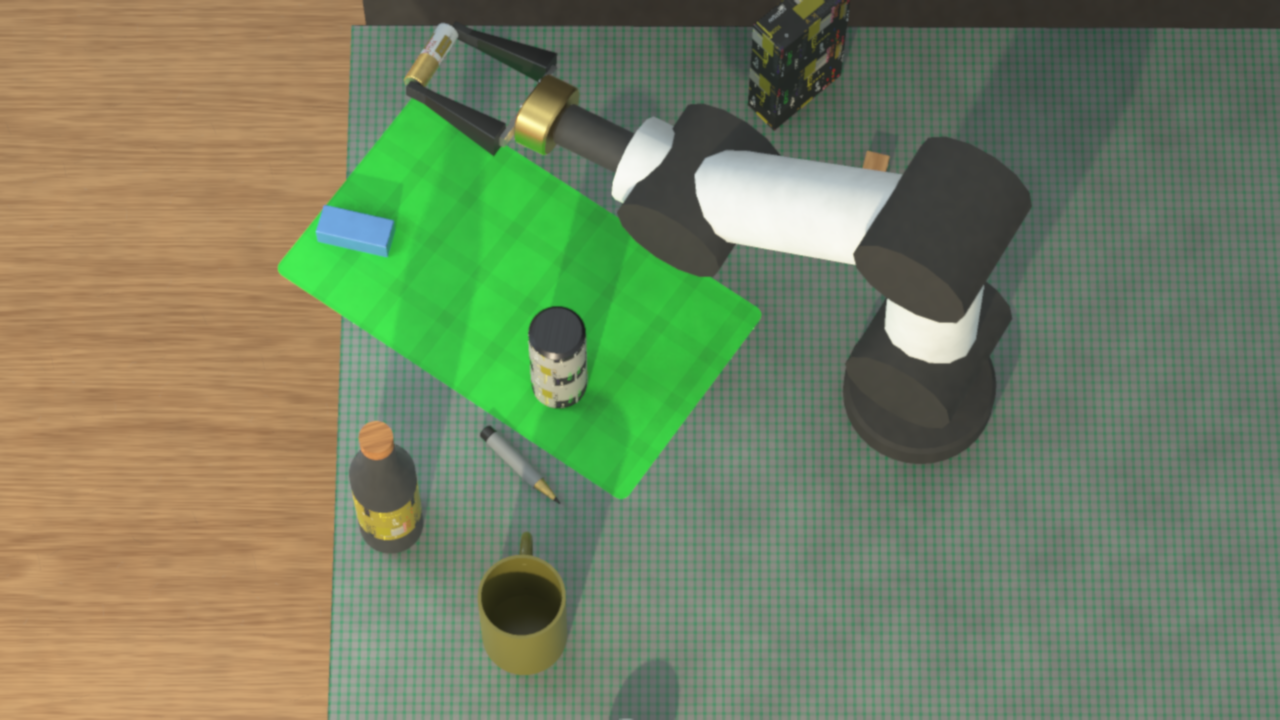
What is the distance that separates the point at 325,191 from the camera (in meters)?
4.29

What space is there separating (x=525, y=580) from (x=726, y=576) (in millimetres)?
192

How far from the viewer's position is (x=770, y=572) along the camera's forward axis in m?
3.43

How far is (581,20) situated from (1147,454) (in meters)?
0.86

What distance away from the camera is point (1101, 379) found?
11.494 ft

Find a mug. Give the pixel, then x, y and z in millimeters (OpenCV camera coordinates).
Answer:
(523, 612), at (-108, 233, 3412)

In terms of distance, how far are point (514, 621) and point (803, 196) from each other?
49.9 cm

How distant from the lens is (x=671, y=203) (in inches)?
130.89

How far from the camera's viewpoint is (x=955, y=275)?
308.5 cm

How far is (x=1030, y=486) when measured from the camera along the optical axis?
136.37 inches

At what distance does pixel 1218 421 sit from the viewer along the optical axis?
3488 millimetres

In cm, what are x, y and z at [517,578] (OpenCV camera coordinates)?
(-11.2, 19.9, 337.1)

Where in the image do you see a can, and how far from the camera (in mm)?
[558,356], 3368 mm

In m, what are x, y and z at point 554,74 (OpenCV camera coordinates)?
(-0.080, -0.266, 3.447)

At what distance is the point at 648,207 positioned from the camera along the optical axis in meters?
3.33

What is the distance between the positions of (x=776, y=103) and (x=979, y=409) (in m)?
0.36

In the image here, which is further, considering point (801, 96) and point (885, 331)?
point (801, 96)

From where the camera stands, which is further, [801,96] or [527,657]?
[801,96]
